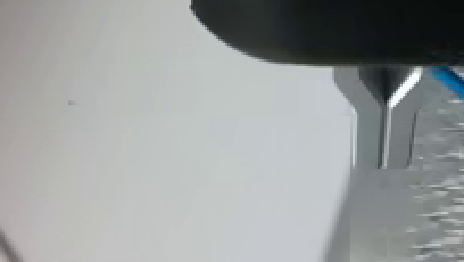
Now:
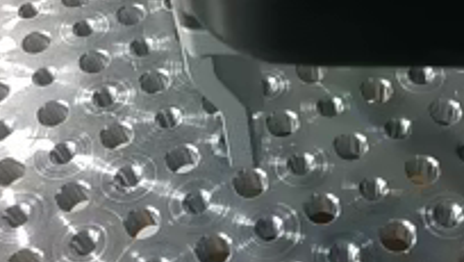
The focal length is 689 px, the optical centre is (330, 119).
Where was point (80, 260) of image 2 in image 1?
out of view
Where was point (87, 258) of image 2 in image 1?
out of view
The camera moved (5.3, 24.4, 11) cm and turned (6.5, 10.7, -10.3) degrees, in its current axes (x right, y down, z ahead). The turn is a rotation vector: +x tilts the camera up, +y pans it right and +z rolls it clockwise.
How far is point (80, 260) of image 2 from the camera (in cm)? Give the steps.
In image 1: out of view, so can't triangulate
Depth ≈ 16.9 cm
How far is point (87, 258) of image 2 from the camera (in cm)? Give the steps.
In image 1: out of view, so can't triangulate
Depth ≈ 16.9 cm
